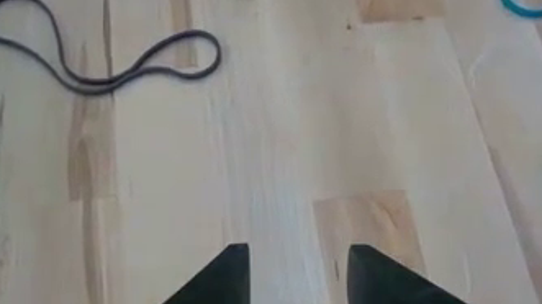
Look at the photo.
Prompt: For this image, is the camera closer to the surface at <161, 278> or not, when compared with the surface at <210, 69>?
Response: Yep

Prompt: What's the camera depth reading for the surface at <510, 275>, in millimetres? Use a full sentence.
Response: The distance between the camera and the surface at <510, 275> comes out to 228 mm.

Prompt: Looking at this photo, what's the depth of the surface at <528, 201>, in millimetres? Use a full sentence.
Response: Looking through the camera, the surface at <528, 201> is about 242 mm away.

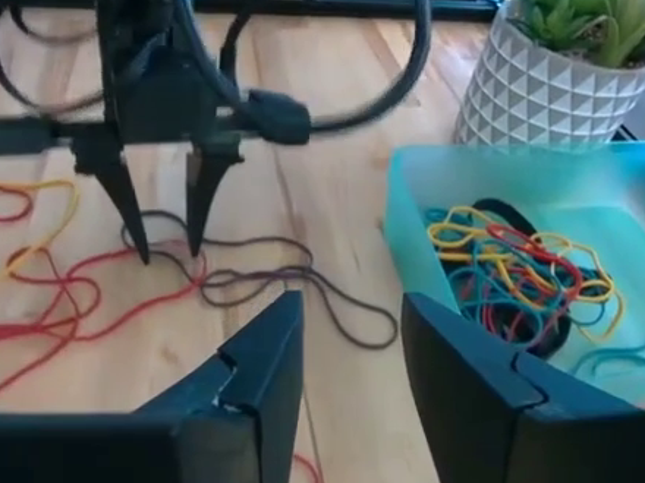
Prompt: For this image, is the camera closer to the surface at <295, 346> or not, when compared with the surface at <477, 289>?
Response: Yep

Prompt: What's the camera depth reading for the surface at <169, 379>, in millimetres? Use a full sentence.
Response: The distance between the camera and the surface at <169, 379> comes out to 277 mm.

Prompt: Looking at this photo, what's the depth of the surface at <403, 457>, in millimetres? Use a full sentence.
Response: Looking through the camera, the surface at <403, 457> is about 265 mm away.

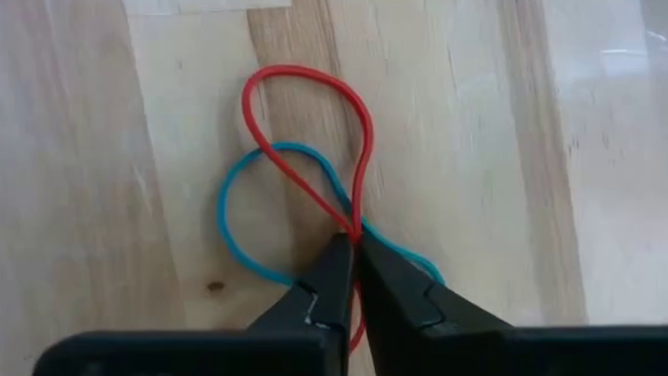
Prompt: For this image, is the camera closer to the surface at <127, 135> or not, when compared with the surface at <502, 234>?
Response: Yep

Prompt: What's the camera depth reading for the surface at <497, 188>, in millimetres? Use a full sentence.
Response: The distance between the camera and the surface at <497, 188> comes out to 124 mm.

Prompt: Looking at this photo, what's the depth of the surface at <237, 311>, in millimetres? Use a full sentence.
Response: Looking through the camera, the surface at <237, 311> is about 102 mm away.

